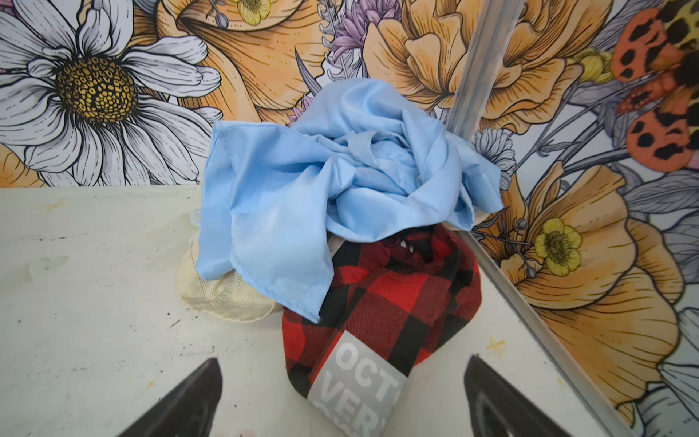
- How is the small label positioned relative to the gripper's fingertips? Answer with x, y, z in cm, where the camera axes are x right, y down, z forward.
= [1.1, 4.4, 6.7]
